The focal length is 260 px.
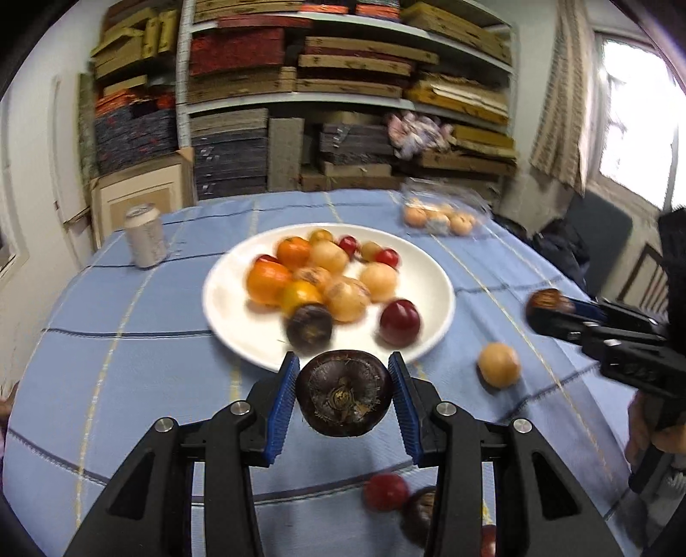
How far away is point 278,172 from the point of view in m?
1.225

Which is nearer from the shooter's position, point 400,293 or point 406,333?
point 406,333

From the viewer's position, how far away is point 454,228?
1.501ft

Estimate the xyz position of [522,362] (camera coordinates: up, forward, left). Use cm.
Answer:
(-7.4, 22.3, -18.7)

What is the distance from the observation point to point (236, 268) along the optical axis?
0.949 ft

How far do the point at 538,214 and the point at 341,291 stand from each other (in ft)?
5.493

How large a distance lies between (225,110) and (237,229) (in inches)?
40.08

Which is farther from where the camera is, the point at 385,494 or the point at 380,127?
the point at 380,127

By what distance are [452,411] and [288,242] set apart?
266 millimetres

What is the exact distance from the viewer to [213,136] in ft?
3.316

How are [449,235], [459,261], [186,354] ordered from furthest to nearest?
1. [449,235]
2. [459,261]
3. [186,354]

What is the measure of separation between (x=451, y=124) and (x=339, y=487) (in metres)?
1.595

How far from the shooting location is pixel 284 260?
0.299 m

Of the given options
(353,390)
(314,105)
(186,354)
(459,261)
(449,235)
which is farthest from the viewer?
(314,105)

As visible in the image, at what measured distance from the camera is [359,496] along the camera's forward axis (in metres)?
0.132

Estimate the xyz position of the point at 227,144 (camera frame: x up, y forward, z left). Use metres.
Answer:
(0.721, 1.055, 0.573)

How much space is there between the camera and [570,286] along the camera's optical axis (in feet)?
1.106

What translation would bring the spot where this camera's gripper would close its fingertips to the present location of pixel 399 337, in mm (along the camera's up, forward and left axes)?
(-3, 81, -46)

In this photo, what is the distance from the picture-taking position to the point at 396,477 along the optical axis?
0.129m

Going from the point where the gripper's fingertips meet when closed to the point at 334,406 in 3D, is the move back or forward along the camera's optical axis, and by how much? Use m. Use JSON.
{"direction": "back", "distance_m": 0.032}

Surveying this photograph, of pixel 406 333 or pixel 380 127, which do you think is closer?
pixel 406 333

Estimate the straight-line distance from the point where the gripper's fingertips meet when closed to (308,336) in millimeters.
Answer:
78

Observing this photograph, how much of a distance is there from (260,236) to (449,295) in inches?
9.50

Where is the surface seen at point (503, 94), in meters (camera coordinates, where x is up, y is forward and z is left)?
(1.227, 1.066, -0.993)

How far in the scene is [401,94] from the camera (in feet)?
3.593

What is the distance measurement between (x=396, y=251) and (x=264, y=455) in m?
0.311

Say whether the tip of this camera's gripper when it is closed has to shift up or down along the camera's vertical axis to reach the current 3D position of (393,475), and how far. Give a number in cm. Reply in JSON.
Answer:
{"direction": "down", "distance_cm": 7.7}
